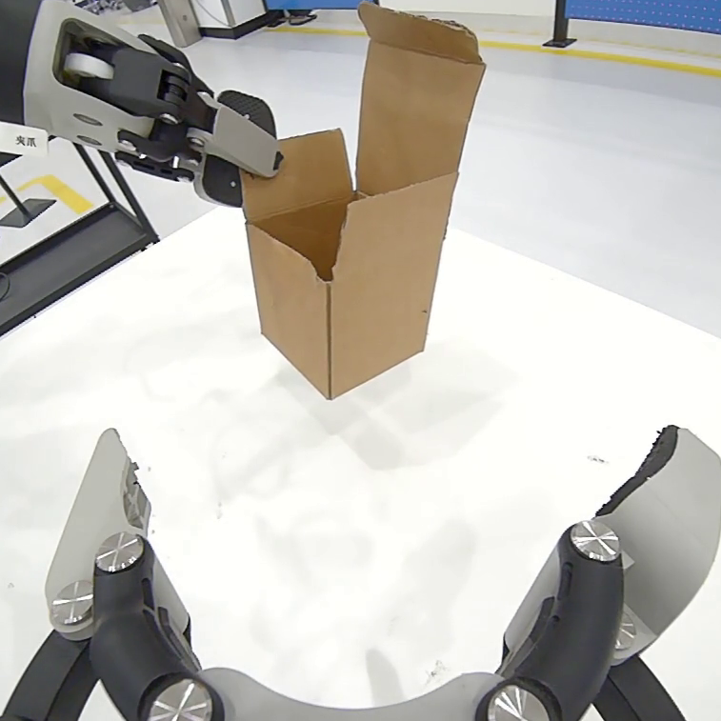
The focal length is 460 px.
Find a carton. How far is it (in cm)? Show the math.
Position in the image: (347, 286)
Edges: (309, 381), (388, 9)
Apparent span = √((388 - 309)² + (381 - 9)²) = 380 px
True span ≈ 20.7 cm
Depth = focal length · true span / apparent span = 460 · 20.7 / 380 = 25.1 cm
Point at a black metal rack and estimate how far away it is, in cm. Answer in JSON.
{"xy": [41, 279], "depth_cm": 133.8}
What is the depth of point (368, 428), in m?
0.353
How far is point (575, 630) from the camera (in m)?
0.071
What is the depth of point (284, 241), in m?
0.284
